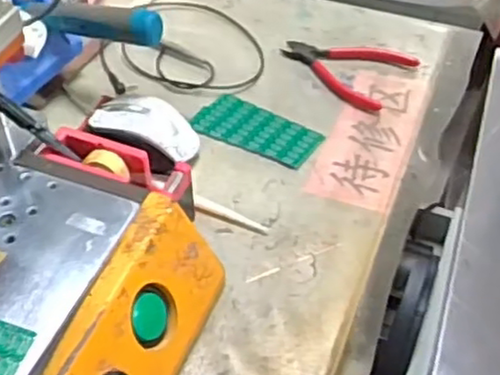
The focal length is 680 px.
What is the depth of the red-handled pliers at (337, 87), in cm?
75.0
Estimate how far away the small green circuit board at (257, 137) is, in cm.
69.2
